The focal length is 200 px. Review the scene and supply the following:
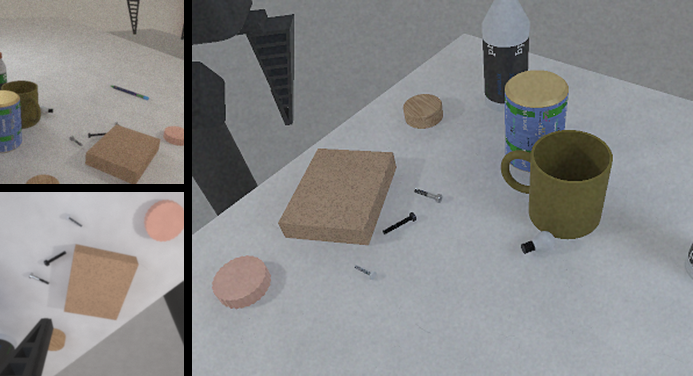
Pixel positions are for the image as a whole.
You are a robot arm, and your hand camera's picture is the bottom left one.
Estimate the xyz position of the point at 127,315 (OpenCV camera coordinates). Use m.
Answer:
(0.078, 0.067, 0.420)

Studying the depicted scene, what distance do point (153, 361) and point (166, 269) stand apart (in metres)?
1.872

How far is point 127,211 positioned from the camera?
29.3 cm

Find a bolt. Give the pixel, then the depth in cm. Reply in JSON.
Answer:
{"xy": [73, 220], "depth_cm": 29.8}

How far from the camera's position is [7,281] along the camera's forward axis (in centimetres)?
37.7

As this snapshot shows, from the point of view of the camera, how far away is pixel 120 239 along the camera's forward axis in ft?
1.045

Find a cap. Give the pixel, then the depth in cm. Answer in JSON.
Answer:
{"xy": [164, 220], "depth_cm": 28.2}

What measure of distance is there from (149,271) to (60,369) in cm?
37.7

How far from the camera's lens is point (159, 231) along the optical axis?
0.957 ft

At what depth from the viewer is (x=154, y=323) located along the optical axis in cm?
163.7

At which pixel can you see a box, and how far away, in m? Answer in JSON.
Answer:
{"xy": [99, 282], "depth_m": 0.335}

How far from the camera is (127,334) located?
5.669ft

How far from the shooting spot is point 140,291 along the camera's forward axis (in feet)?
1.249

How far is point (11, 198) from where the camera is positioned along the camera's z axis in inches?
11.34

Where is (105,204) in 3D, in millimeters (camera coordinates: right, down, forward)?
(21, -118, 288)

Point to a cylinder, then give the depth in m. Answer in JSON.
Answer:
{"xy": [57, 340], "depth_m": 0.440}
